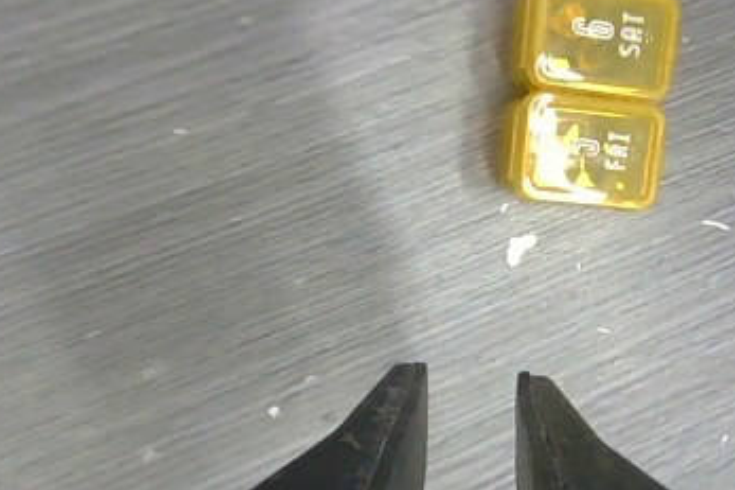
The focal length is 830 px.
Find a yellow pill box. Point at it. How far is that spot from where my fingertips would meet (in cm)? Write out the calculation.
Where the fingertips would meet: at (466, 387), depth ≈ 14.9 cm
Yellow pill box: at (594, 35), depth ≈ 21.2 cm
Ahead = object depth - fingertip depth = 21.2 - 14.9 = 6.3 cm
Right of the fingertips ≈ 3.2 cm
Down from the fingertips ≈ -8.3 cm
Straight-line distance = sqrt(ahead^2 + right^2 + down^2) = sqrt(6.3^2 + 3.2^2 + (-8.3)^2) = 10.9 cm
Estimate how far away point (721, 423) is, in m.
0.270
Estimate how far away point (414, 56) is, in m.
0.224
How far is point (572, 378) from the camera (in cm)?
25.3
